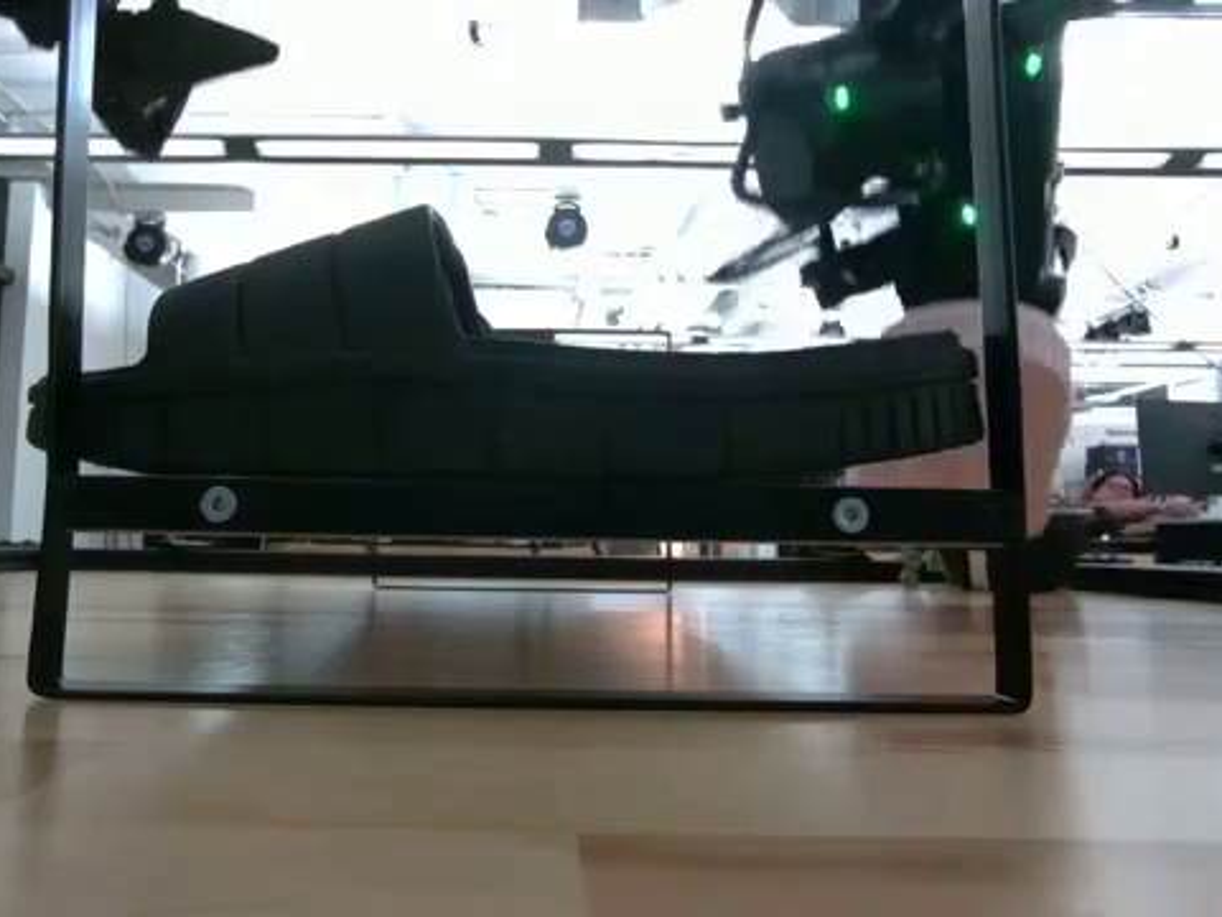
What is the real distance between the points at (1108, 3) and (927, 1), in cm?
8.1
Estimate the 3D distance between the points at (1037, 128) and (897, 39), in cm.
7.2
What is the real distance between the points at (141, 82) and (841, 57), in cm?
30.8
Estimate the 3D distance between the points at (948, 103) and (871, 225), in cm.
7.6
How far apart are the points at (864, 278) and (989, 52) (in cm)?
10.7
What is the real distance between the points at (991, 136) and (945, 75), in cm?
3.3
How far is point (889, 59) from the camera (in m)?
0.34
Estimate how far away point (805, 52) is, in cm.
36.1
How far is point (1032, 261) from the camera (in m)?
0.38
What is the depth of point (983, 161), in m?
0.36
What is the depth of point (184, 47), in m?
0.37
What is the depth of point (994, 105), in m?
0.35
